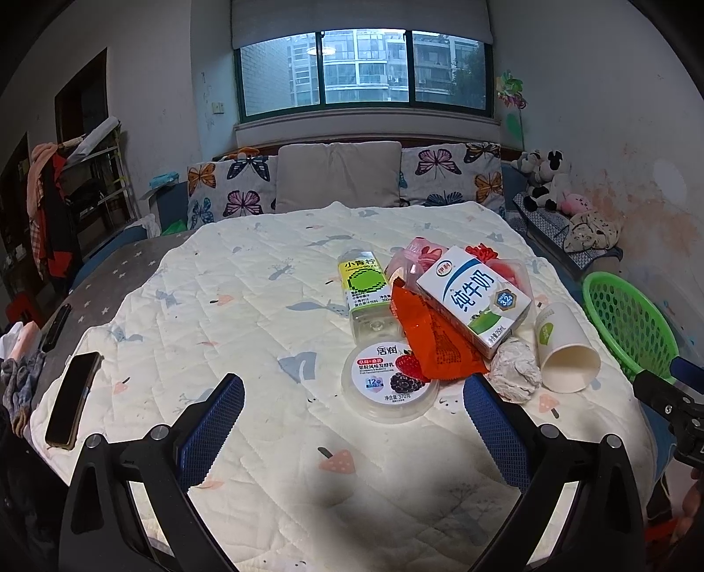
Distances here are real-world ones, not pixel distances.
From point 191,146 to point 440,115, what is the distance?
1723mm

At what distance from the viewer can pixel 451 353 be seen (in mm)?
238

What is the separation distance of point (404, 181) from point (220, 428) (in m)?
1.248

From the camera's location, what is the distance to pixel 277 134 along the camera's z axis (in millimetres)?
1698

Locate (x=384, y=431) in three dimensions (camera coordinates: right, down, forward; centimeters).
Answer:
(2.8, 11.1, 20.8)

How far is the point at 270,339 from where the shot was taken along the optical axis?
30.7cm

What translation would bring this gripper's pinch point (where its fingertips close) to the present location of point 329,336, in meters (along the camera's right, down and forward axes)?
(-0.024, 0.007, 0.173)

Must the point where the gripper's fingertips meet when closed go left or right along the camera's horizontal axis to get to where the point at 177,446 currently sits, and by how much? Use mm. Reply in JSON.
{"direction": "left", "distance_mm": 50}

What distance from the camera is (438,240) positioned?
486 millimetres

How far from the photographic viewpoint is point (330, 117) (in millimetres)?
1634

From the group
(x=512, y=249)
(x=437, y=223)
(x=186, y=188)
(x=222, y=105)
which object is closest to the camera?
(x=512, y=249)

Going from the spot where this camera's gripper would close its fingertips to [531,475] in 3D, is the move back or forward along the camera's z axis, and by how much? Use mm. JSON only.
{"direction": "back", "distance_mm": 80}

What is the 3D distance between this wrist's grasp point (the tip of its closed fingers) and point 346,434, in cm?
11.0

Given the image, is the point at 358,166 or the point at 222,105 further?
the point at 222,105

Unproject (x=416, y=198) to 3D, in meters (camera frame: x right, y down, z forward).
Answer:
(0.297, -0.460, 1.155)

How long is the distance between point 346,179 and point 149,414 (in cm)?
114.7

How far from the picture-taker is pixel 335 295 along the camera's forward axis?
36.4 cm

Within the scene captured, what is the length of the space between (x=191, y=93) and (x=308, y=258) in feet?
5.063

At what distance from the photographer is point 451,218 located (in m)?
0.577

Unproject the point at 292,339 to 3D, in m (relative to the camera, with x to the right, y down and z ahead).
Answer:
(-0.067, 0.045, 0.304)

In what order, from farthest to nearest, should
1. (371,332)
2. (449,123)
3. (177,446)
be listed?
(449,123)
(371,332)
(177,446)

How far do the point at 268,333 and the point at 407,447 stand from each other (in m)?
0.205

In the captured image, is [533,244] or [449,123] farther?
[449,123]

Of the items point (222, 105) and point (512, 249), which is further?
point (222, 105)

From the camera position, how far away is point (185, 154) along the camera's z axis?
1260 millimetres

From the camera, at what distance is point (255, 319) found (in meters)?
0.336

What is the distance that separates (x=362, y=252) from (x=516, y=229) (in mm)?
1312
